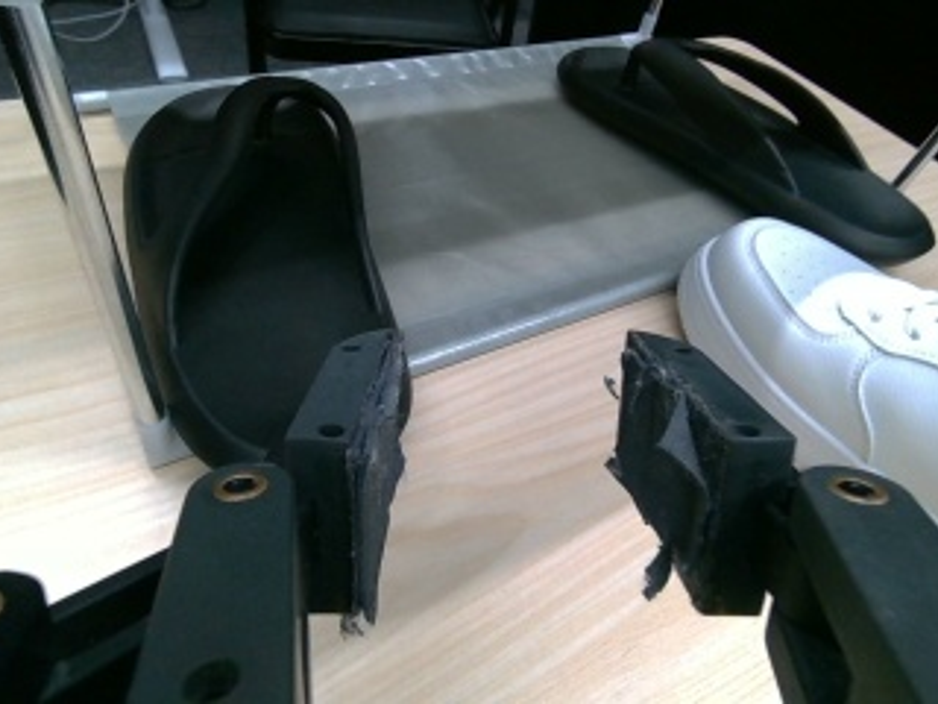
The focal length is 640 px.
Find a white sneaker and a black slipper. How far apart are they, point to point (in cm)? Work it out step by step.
White sneaker: at (916, 385), depth: about 23.6 cm
Black slipper: at (787, 165), depth: about 37.5 cm
Gap in the image plane: about 12.5 cm
Depth gap = 37.5 - 23.6 = 13.9 cm
Total distance = sqrt(gap in the image plane^2 + depth gap^2) = sqrt(12.5^2 + 13.9^2) = 18.7 cm
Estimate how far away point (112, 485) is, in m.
0.233
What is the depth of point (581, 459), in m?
0.274
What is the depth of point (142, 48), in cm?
160.3
